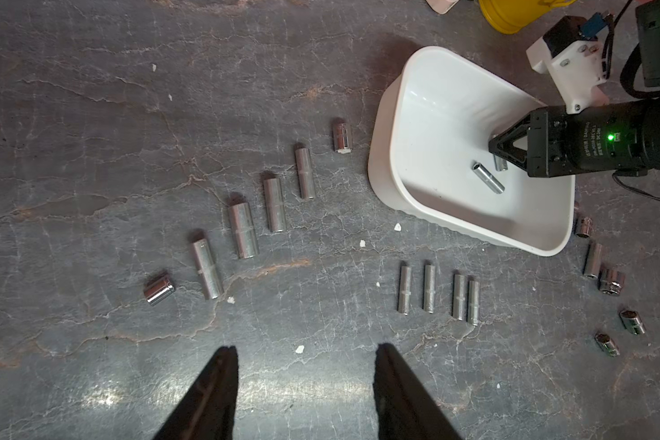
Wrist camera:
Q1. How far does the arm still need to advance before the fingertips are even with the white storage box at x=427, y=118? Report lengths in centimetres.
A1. about 30.6 centimetres

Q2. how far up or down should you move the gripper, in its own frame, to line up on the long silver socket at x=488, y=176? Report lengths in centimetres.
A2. down 7.1 centimetres

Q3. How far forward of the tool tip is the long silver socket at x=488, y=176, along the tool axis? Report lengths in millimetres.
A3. about 286 millimetres

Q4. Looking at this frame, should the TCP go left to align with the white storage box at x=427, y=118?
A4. no

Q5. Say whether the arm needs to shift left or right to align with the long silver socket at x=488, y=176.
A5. right

